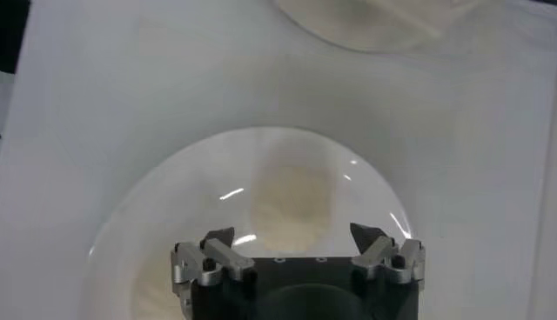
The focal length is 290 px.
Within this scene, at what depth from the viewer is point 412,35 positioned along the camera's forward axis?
32.1 cm

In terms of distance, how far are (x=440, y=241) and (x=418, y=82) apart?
185mm

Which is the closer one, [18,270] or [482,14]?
[18,270]

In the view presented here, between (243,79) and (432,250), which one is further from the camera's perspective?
(432,250)

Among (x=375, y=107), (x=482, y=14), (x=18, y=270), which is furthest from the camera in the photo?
(x=482, y=14)

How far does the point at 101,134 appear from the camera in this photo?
0.24m

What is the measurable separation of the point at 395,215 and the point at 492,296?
0.635 feet

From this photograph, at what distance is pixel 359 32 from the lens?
30.1 cm

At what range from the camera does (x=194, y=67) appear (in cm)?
26.3

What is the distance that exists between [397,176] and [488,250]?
0.16 meters

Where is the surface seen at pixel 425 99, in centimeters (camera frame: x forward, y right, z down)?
(32.7, 16.6, -7.5)

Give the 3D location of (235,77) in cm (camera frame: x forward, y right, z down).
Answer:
(27.3, -4.3, -8.3)

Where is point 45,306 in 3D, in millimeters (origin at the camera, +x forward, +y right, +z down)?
(230, -190, 114)

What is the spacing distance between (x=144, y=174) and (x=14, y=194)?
9.7 cm

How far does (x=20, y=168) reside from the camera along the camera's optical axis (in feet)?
0.74

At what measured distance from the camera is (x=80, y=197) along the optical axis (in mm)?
237

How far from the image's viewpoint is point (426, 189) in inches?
12.82

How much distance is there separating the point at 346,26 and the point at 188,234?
0.26m

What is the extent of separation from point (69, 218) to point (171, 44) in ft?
0.57

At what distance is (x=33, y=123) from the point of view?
230 mm

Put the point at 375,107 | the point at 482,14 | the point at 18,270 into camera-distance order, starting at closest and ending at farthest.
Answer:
the point at 18,270 → the point at 375,107 → the point at 482,14

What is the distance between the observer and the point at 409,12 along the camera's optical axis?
1.048ft
